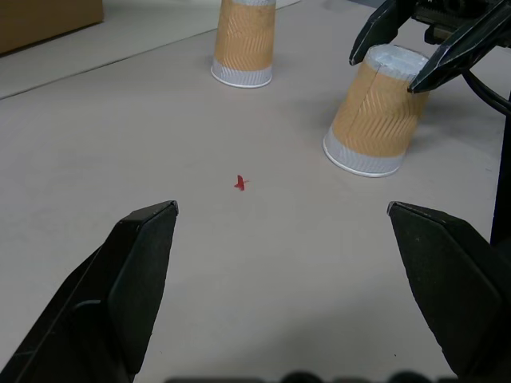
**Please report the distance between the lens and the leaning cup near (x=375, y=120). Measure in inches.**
9.2 in

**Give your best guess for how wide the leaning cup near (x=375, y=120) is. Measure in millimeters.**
62 mm

